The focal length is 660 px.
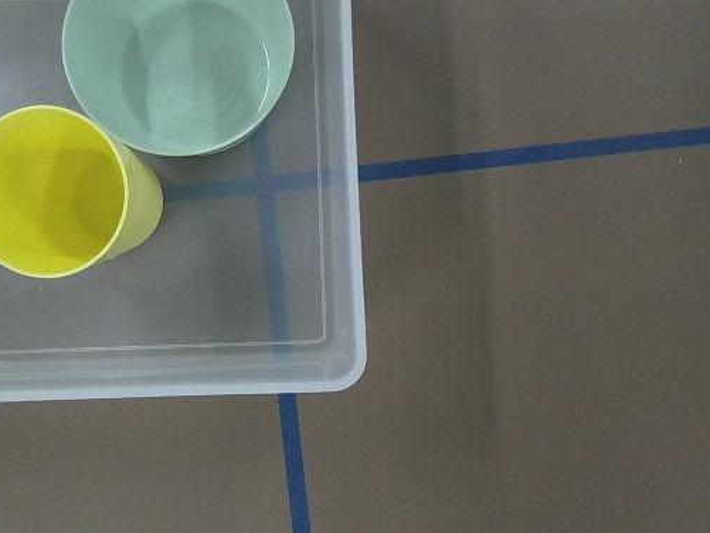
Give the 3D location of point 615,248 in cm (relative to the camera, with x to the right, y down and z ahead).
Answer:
(15.0, -1.0, 38.8)

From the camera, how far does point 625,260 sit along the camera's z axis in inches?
15.27

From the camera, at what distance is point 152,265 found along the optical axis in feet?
1.22

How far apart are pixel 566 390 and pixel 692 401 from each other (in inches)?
2.87

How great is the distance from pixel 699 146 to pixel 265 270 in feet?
0.86

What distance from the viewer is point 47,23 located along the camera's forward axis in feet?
1.24

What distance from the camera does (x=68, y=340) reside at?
0.37m

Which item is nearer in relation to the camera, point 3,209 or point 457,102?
point 3,209

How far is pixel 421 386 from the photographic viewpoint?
37.7cm

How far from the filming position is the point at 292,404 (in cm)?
37.3

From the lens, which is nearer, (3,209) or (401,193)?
(3,209)

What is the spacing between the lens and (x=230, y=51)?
38.1cm

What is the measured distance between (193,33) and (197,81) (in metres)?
0.03

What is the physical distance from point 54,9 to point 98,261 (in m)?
0.18

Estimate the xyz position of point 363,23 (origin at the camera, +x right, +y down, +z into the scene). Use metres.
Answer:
(0.005, -0.143, 0.389)

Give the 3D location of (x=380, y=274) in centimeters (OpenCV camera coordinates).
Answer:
(1.5, 0.4, 38.0)

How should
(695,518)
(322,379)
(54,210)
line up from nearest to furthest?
(322,379) → (54,210) → (695,518)

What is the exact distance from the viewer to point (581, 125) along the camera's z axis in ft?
1.28

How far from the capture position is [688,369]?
15.19 inches

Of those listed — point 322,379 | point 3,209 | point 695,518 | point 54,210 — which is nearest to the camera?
point 322,379

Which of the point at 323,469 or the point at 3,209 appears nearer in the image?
the point at 3,209

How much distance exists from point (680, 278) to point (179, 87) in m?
0.31

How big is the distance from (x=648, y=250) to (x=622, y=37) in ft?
0.41
